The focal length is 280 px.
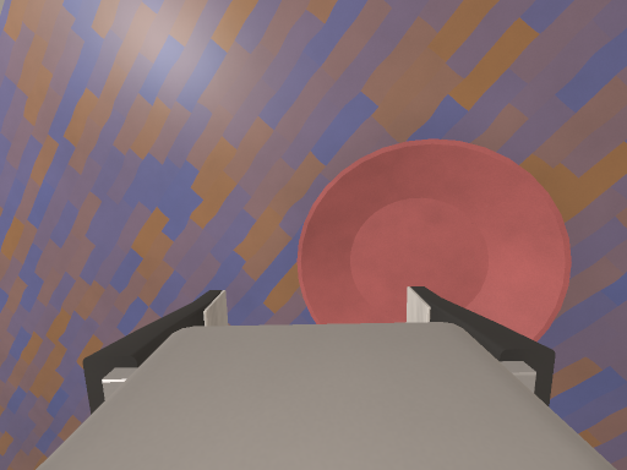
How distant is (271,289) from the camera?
0.787ft

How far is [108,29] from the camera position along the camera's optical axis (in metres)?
0.22

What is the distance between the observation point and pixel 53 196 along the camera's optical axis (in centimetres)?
27.5

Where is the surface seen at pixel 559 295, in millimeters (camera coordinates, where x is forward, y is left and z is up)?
(168, -148, -37)

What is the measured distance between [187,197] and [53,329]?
0.814 feet

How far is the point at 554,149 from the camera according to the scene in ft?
0.56

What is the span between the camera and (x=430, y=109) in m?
0.18

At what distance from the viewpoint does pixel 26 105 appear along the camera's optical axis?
259 millimetres

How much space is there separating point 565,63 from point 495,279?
0.14 metres

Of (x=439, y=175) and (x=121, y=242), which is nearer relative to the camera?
(x=439, y=175)

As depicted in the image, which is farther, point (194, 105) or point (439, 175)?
point (194, 105)

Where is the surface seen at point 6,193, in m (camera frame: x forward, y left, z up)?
(0.289, 0.320, 0.043)

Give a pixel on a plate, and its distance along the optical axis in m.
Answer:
[435,239], 0.196 m

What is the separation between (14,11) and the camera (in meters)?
0.24

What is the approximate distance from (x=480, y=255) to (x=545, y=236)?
0.04m

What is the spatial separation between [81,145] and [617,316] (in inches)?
17.38

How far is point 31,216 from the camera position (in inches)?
11.33

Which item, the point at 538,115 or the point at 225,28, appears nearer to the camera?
the point at 538,115
